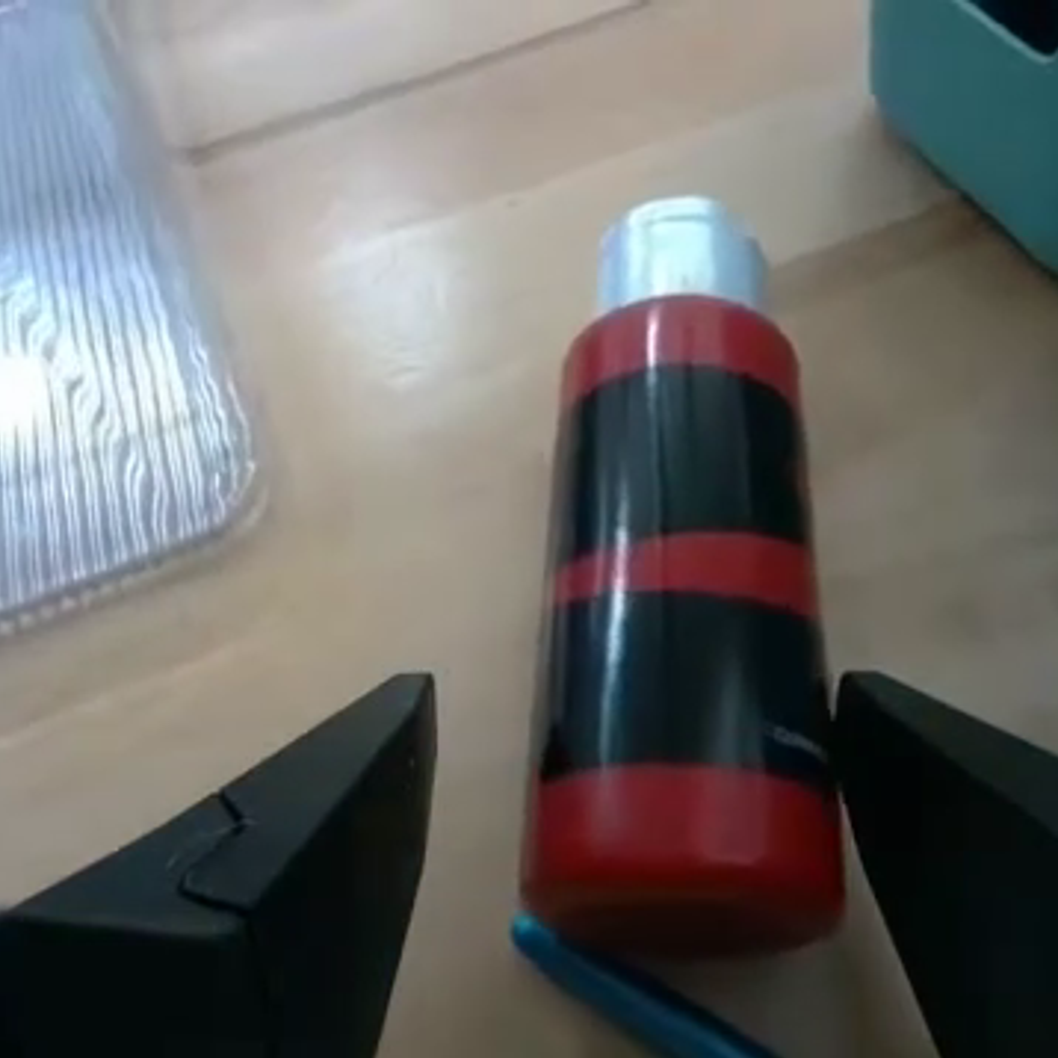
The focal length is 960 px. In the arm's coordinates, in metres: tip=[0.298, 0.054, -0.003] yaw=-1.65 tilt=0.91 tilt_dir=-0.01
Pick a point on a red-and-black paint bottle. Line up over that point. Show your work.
Red-and-black paint bottle: at (681, 607)
Spot straight below the gripper: (640, 708)
Offset right in the picture ≈ 0.005 m
Offset up in the picture ≈ 0.004 m
Picture right, in the arm's axes = (cos(yaw), sin(yaw)) = (cos(-1.65), sin(-1.65)) = (-0.079, -0.997)
Picture up, in the arm's axes = (-sin(yaw), cos(yaw)) = (0.997, -0.079)
Move = offset right · picture right + offset up · picture up = 0.005 · (-0.079, -0.997) + 0.004 · (0.997, -0.079) = (0.004, -0.005) m
New position = tip + move = (0.298, 0.054) + (0.004, -0.005) = (0.302, 0.049) m
Length of the move = √(0.004² + (-0.005)²) = 0.006 m
Lined up to begin with (within 0.02 m)? 0.006 < 0.02, so yes
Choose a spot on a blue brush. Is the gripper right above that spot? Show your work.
Blue brush: at (619, 1000)
Spot straight below the gripper: (640, 708)
Offset right in the picture ≈ -0.004 m
Offset up in the picture ≈ -0.028 m
Picture right, in the arm's axes = (cos(yaw), sin(yaw)) = (cos(-1.65), sin(-1.65)) = (-0.079, -0.997)
Picture up, in the arm's axes = (-sin(yaw), cos(yaw)) = (0.997, -0.079)
Move = offset right · picture right + offset up · picture up = -0.004 · (-0.079, -0.997) + (-0.028) · (0.997, -0.079) = (-0.028, 0.006) m
New position = tip + move = (0.298, 0.054) + (-0.028, 0.006) = (0.270, 0.060) m
Length of the move = √((-0.028)² + 0.006²) = 0.029 m
Lined up (within 0.02 m)? 0.029 ≥ 0.02, so no
